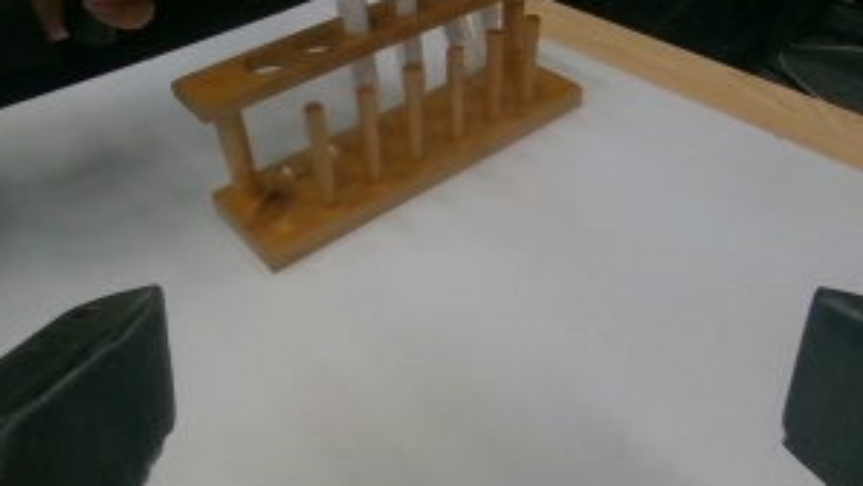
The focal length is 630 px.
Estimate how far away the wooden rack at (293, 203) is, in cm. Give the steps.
Real size ≈ 19.3 cm
Edge pixels: (234, 172), (538, 50)
Size in pixels = √((538 - 234)² + (172 - 50)²) = 328 px
Depth = focal length × real size / size in pixels = 630 × 19.3 / 328 = 37.1 cm
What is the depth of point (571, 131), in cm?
40.5
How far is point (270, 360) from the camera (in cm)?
28.8
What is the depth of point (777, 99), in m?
0.45
